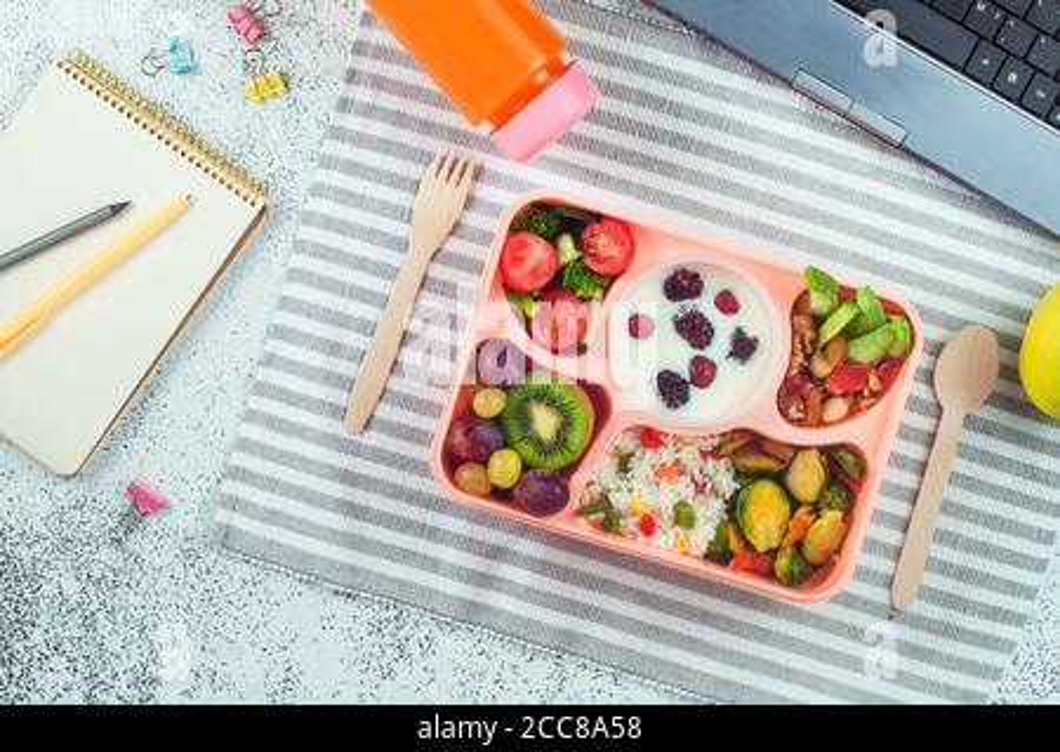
If you measured the longest edge of the wooden spoon and of the bottle cap, which would be greater? Return JSON.
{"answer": "wooden spoon"}
How wide is the pink lunch box, so I know how far to open the claw (centimeters)? Return JSON.
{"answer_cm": 23.5}
I'm wondering whether the kiwi slice near (547, 420) is less wide than 2 cm. Return JSON.
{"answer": false}
What would the wooden fork measure tip to tip (centimeters)? Return JSON.
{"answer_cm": 16.6}
How distant is the kiwi slice near (547, 420) from the pink lunch box near (625, 413) (centimeters)? Return JSON.
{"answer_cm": 4.2}
Measure how far the wooden fork near (411, 276) and the bottle cap near (547, 116) are from each other. In centimeters, please. Return JSON.
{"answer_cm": 13.1}
